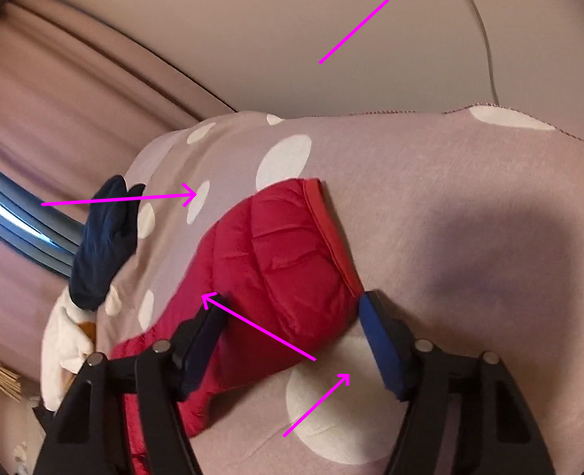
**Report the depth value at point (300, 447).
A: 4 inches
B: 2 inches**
A

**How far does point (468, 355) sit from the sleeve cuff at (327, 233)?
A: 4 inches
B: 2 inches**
A

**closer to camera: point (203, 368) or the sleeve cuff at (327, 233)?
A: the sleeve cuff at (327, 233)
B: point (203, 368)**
B

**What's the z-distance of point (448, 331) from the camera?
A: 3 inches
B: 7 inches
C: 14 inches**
A

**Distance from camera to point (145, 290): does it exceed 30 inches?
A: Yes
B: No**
B

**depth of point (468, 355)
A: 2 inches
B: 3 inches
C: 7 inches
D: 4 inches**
B

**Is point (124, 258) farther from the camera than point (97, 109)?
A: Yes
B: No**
B

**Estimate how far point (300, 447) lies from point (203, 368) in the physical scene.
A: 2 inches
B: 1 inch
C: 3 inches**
C

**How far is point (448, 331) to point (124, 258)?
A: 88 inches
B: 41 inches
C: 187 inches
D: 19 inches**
D

